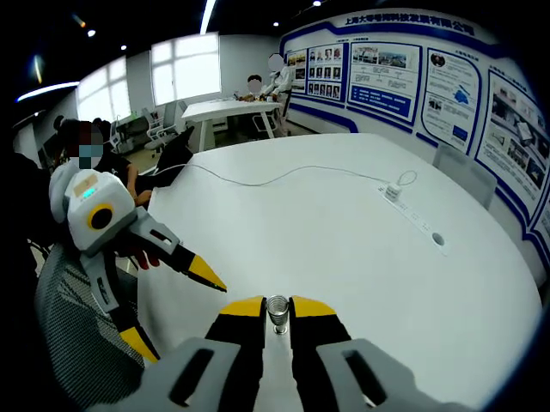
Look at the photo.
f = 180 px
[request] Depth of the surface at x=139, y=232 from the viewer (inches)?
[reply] approx. 5.9 inches
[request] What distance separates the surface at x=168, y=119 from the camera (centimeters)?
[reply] approx. 202.2 centimeters
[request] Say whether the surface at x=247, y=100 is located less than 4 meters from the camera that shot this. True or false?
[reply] true
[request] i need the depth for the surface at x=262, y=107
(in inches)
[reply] approx. 73.5 inches
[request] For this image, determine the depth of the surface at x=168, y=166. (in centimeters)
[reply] approx. 45.2 centimeters
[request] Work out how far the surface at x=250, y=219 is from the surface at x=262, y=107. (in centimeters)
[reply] approx. 196.5 centimeters
